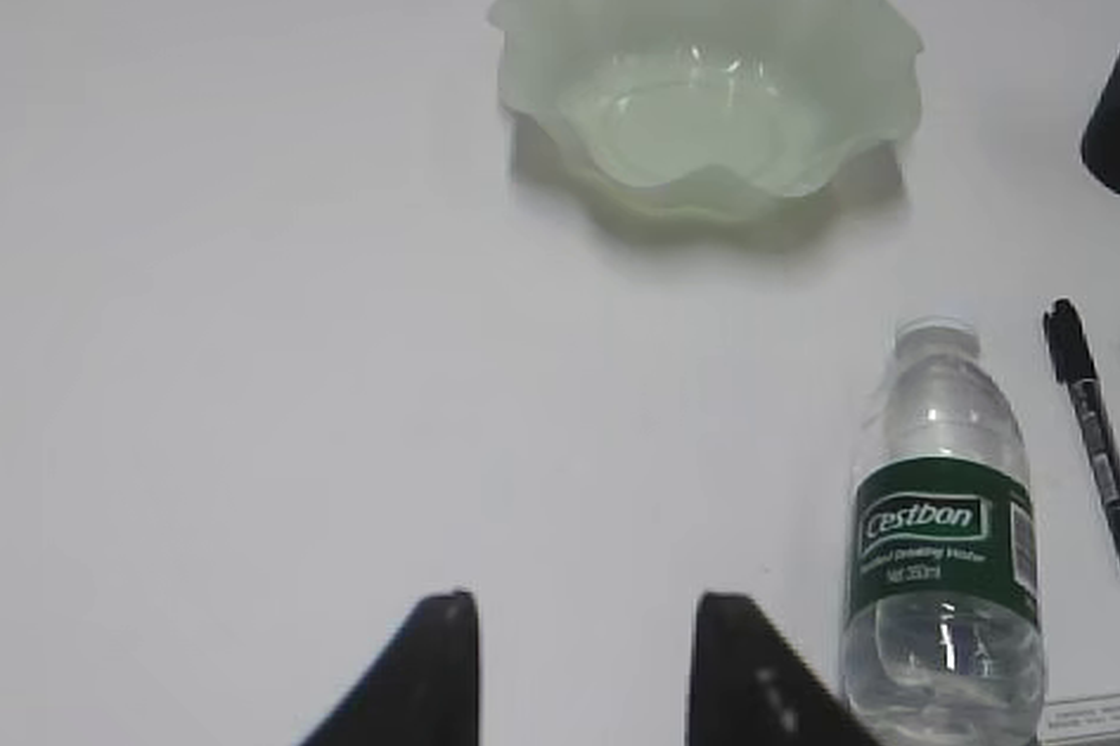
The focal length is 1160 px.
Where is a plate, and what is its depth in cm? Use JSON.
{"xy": [709, 67], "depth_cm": 64.3}
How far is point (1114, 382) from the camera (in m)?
0.49
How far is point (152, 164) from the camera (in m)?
0.58
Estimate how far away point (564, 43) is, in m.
0.61
